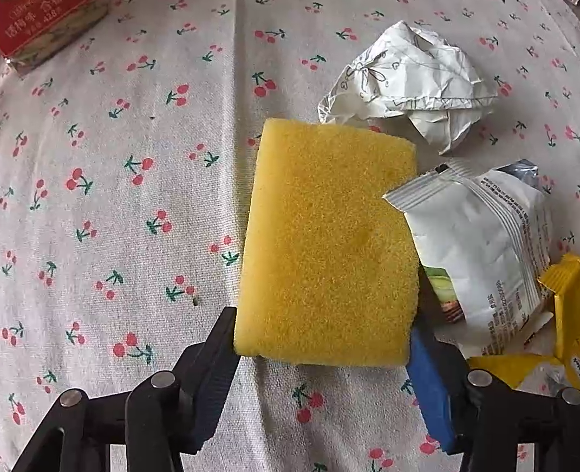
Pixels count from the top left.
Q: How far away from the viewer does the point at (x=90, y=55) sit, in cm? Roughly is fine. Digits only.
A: 18
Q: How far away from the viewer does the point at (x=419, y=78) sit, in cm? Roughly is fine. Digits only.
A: 13
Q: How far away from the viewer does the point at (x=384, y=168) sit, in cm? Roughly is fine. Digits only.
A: 12
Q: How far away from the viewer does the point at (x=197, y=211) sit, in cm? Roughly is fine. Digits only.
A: 15
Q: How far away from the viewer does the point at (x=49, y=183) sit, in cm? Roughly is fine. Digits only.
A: 16
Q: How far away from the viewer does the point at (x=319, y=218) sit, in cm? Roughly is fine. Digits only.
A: 11
